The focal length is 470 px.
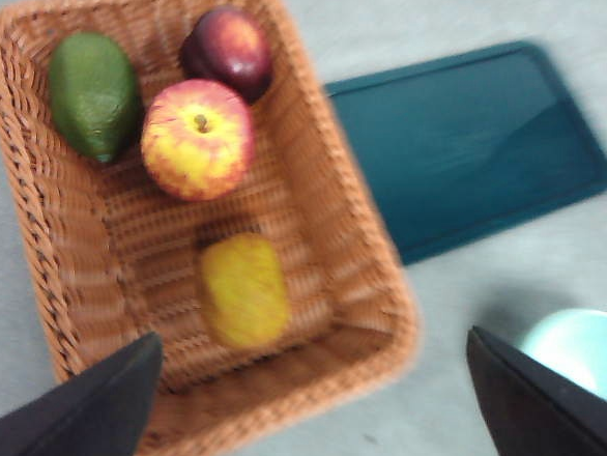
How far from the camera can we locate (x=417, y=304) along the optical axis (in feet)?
1.155

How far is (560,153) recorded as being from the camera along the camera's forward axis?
417 millimetres

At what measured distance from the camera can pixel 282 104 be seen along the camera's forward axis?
34.2 centimetres

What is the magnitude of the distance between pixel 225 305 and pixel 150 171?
0.314ft

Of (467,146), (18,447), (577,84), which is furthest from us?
(577,84)

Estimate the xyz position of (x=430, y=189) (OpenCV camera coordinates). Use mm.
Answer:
(104, -32, 383)

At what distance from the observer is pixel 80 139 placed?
0.298m

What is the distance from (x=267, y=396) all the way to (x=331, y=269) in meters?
0.100

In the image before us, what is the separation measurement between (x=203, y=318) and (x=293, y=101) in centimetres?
16.0

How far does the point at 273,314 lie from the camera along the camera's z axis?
0.277 meters

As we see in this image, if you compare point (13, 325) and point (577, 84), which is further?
point (577, 84)

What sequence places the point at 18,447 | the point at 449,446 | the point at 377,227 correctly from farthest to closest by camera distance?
the point at 449,446, the point at 377,227, the point at 18,447

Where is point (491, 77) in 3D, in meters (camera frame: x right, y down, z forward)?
(0.174, -0.140, 0.434)

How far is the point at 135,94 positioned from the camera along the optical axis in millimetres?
311

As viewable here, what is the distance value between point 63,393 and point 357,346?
0.709ft

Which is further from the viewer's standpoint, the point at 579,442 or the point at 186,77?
the point at 186,77

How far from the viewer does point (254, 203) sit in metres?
0.345

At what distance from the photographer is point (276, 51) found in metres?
0.337

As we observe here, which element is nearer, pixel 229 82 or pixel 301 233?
pixel 229 82

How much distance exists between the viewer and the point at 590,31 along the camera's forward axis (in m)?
0.479

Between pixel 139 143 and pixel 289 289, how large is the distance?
0.151 m

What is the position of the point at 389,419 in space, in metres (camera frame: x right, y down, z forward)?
(0.059, 0.131, 0.322)

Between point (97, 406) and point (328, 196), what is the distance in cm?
23.7
